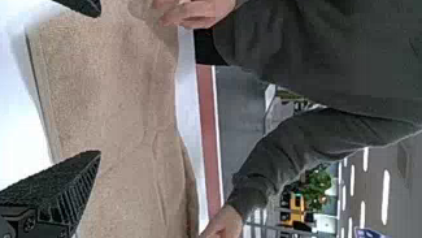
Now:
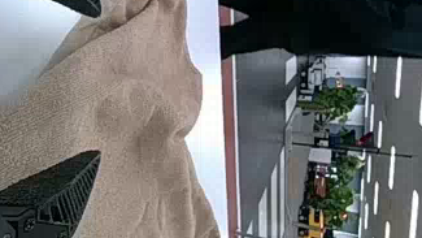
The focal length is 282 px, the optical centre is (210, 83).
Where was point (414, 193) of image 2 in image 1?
[386, 171]
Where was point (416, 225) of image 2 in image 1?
[387, 202]
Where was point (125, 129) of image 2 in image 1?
[113, 103]
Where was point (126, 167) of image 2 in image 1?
[115, 135]
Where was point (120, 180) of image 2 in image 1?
[110, 145]
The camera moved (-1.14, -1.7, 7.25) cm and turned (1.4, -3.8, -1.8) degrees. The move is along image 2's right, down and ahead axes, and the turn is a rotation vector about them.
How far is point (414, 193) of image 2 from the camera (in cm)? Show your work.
In image 1: (386, 171)
Lens distortion: small
Corrected for the turn = (386, 171) rotated by (-1.4, 3.8, 1.8) degrees = (412, 189)
Disparity in y = 189 − 193 = -4 px, too small to triangulate
Depth ≈ 578.4 cm
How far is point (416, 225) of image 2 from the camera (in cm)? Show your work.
In image 1: (387, 202)
Lens distortion: small
Corrected for the turn = (387, 202) rotated by (-1.4, 3.8, 1.8) degrees = (412, 222)
Disparity in x = 412 − 416 = -4 px, too small to triangulate
Depth ≈ 564.3 cm
